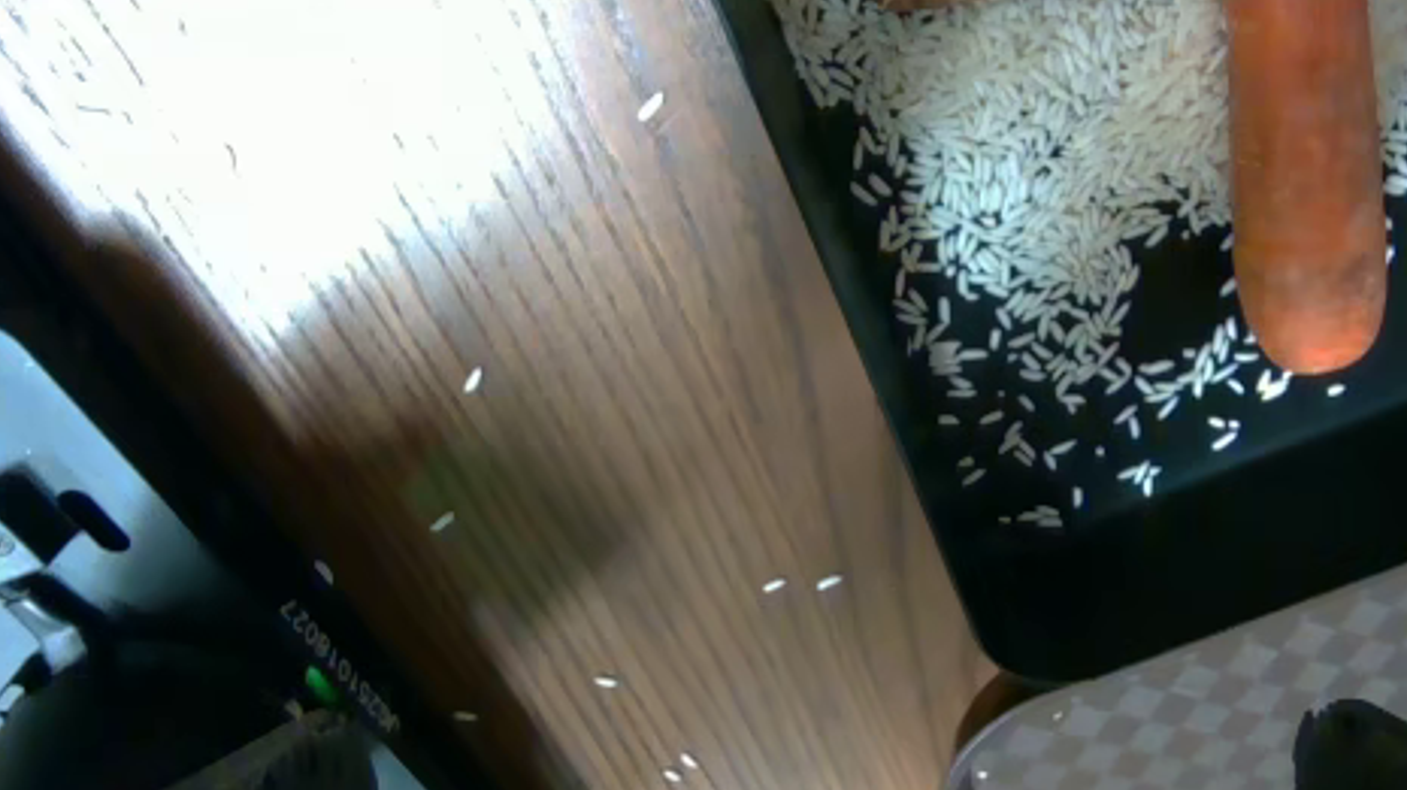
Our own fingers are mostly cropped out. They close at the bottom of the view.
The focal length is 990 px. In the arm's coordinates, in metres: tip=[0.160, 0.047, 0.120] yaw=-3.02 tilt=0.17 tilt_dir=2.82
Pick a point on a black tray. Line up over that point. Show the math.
Black tray: pixel (1384, 470)
Spot straight below the gripper: (737, 256)
Gap right in the picture ~ 0.157 m
Gap up in the picture ~ -0.056 m
Picture right, in the arm's axes = (cos(yaw), sin(yaw)) = (cos(-3.02), sin(-3.02)) = (-0.993, -0.121)
Picture up, in the arm's axes = (-sin(yaw), cos(yaw)) = (0.121, -0.993)
Move = gap right * picture right + gap up * picture up = 0.157 * (-0.993, -0.121) + (-0.056) * (0.121, -0.993) = (-0.163, 0.037) m
New position = tip + move = (0.160, 0.047) + (-0.163, 0.037) = (-0.003, 0.084) m
Length of the move = sqrt((-0.163)**2 + 0.037**2) = 0.167 m
Already lined up (within 0.02 m)? 0.167 >= 0.02, so no
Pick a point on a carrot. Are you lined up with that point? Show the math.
Carrot: pixel (1308, 237)
Spot straight below the gripper: (737, 256)
Gap right in the picture ~ 0.108 m
Gap up in the picture ~ 0.012 m
Picture right, in the arm's axes = (cos(yaw), sin(yaw)) = (cos(-3.02), sin(-3.02)) = (-0.993, -0.121)
Picture up, in the arm's axes = (-sin(yaw), cos(yaw)) = (0.121, -0.993)
Move = gap right * picture right + gap up * picture up = 0.108 * (-0.993, -0.121) + 0.012 * (0.121, -0.993) = (-0.106, -0.025) m
New position = tip + move = (0.160, 0.047) + (-0.106, -0.025) = (0.054, 0.022) m
Length of the move = sqrt((-0.106)**2 + (-0.025)**2) = 0.109 m
Lined up (within 0.02 m)? 0.109 >= 0.02, so no
